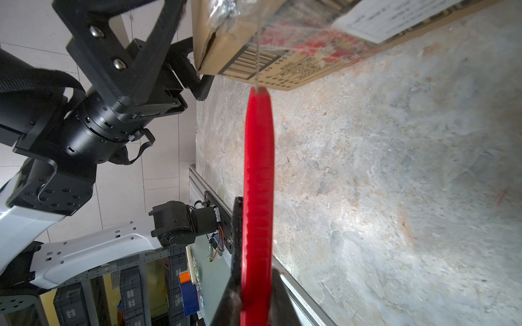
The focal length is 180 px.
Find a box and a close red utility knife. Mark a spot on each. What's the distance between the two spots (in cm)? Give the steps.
Box: at (318, 36), depth ≈ 11.9 cm
Close red utility knife: at (258, 201), depth ≈ 6.9 cm
Difference in the image plane ≈ 10.3 cm
Depth difference = 11.9 - 6.9 = 5.0 cm
Total distance = √(difference in the image plane² + depth difference²) = √(10.3² + 5.0²) = 11.4 cm
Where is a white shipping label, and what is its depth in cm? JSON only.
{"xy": [376, 19], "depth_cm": 10.6}
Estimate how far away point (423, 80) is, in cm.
13.3
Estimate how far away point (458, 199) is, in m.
0.122
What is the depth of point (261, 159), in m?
0.068
